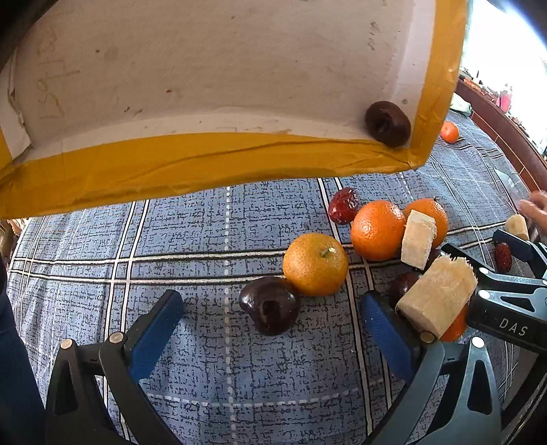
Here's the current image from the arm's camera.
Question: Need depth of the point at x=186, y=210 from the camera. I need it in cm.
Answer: 14.6cm

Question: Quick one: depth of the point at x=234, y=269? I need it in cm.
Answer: 12.2cm

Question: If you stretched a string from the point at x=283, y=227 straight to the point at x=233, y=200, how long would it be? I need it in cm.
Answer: 4.3cm

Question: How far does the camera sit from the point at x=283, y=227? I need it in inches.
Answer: 5.4in

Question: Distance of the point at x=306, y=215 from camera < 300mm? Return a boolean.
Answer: true

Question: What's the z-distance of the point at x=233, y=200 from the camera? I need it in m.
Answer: 0.151m

